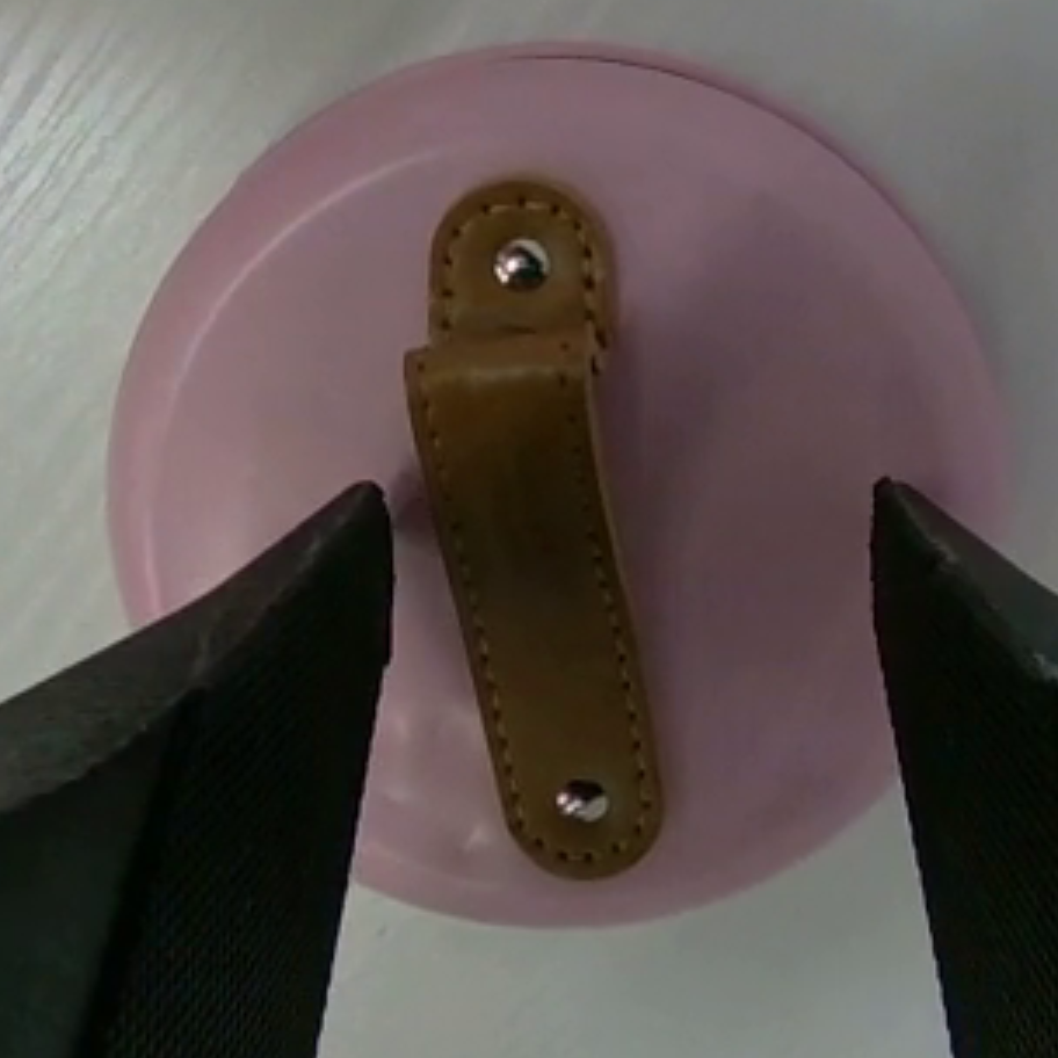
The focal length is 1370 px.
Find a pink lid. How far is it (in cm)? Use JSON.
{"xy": [798, 360], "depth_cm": 14.9}
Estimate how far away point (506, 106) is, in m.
0.148
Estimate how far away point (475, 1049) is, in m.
0.190
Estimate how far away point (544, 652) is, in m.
0.149
